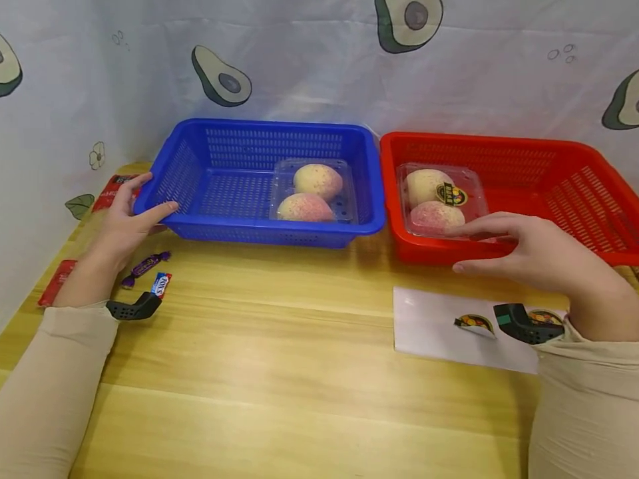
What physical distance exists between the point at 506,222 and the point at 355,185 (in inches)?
8.86

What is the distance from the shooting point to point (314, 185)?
0.511 meters

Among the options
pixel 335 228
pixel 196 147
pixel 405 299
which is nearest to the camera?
pixel 335 228

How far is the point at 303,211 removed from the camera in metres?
0.461

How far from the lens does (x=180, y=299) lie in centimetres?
43.9

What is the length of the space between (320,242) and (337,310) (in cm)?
11.7

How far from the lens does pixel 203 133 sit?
0.556 m

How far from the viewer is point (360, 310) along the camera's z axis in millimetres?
454

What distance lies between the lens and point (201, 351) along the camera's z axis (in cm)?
39.7

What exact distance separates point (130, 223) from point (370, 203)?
0.327m

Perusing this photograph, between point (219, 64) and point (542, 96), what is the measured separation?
1.604 feet

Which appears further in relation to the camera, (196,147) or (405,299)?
(196,147)

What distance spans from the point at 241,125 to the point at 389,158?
0.897 ft

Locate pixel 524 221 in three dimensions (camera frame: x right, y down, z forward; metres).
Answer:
(0.209, -0.020, 0.345)

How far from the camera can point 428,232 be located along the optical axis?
0.471 meters

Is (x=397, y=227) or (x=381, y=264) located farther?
(x=381, y=264)

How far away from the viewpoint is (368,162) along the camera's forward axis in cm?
50.9

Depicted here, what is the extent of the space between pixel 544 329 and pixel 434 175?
289mm

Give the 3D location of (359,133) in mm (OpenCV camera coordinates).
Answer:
(68, -205, 549)

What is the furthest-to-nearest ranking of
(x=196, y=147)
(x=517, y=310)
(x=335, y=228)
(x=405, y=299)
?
(x=196, y=147) → (x=405, y=299) → (x=335, y=228) → (x=517, y=310)

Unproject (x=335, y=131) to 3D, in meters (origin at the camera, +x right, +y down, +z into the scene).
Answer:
(0.027, -0.216, 0.563)

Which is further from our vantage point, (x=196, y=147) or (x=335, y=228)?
(x=196, y=147)

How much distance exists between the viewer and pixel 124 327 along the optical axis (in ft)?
1.330
